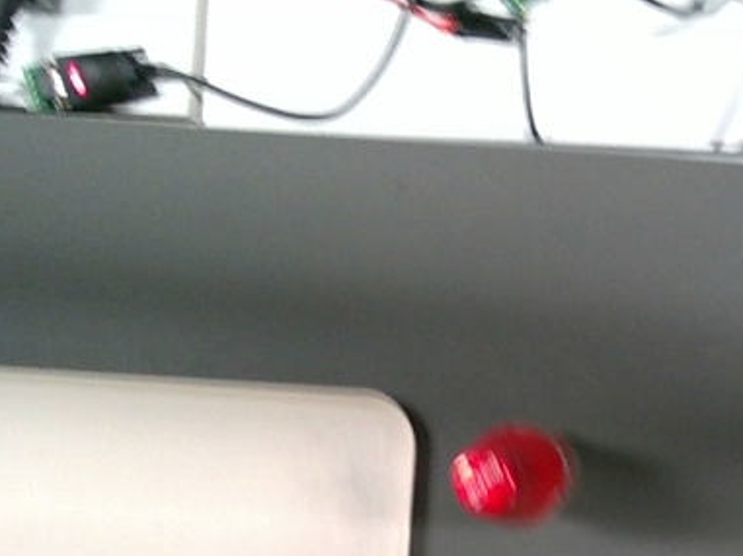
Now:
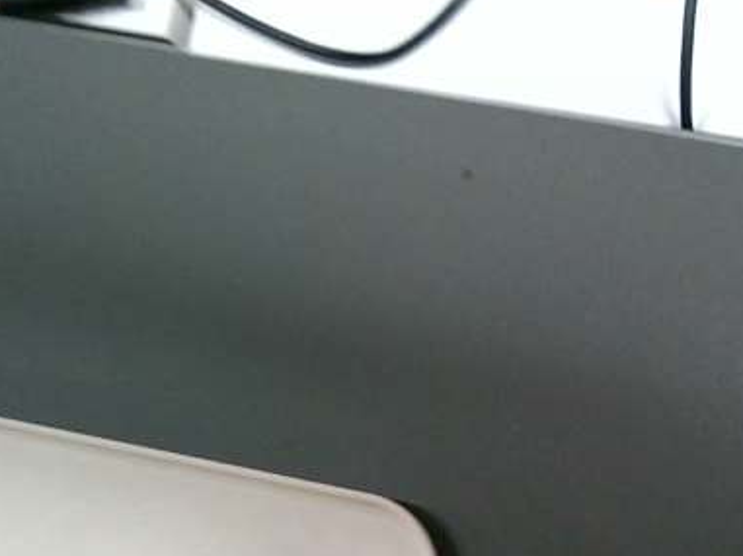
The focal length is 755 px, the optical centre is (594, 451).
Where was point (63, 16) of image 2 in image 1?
[113, 107]
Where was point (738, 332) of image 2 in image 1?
[581, 266]
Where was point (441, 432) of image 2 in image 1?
[405, 351]
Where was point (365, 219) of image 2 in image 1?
[338, 222]
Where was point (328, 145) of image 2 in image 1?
[307, 177]
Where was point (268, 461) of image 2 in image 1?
[297, 384]
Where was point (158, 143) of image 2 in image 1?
[195, 188]
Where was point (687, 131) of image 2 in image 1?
[535, 143]
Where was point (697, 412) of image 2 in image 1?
[562, 318]
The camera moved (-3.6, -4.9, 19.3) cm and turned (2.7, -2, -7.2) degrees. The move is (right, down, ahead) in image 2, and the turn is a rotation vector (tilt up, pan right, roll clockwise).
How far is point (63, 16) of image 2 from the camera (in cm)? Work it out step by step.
Match in image 1: (113, 107)
Lens distortion: small
Corrected for the turn = (113, 107) rotated by (-2.7, 2, 7.2) degrees = (201, 102)
Parallax in x = 201 - 63 = 138 px
Pixels from centre = 201 - 594 = -393 px
Depth = (focal length * move right - pixels from centre * move ahead) / parallax = (755 * (-3.6) - (-393) * 19.3) / 138 = (-2718 - (-7584.9)) / 138 = 4866.9 / 138 = 35.3 cm
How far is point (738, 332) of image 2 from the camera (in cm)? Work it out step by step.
Match in image 1: (581, 266)
Lens distortion: small
Corrected for the turn = (581, 266) rotated by (-2.7, 2, 7.2) degrees = (628, 305)
Parallax in x = 628 - 738 = -110 px
Pixels from centre = 628 - 594 = 34 px
Depth = (focal length * move right - pixels from centre * move ahead) / parallax = (755 * (-3.6) - 34 * 19.3) / (-110) = (-2718 - 656.2) / (-110) = -3374.2 / (-110) = 30.7 cm
